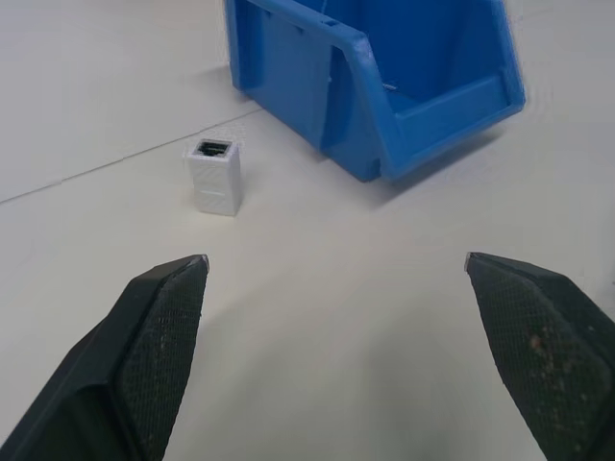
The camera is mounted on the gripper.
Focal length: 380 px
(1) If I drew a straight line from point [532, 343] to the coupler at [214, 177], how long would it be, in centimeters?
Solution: 14 cm
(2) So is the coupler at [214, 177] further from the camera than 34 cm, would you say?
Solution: no
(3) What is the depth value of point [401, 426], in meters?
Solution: 0.12 m
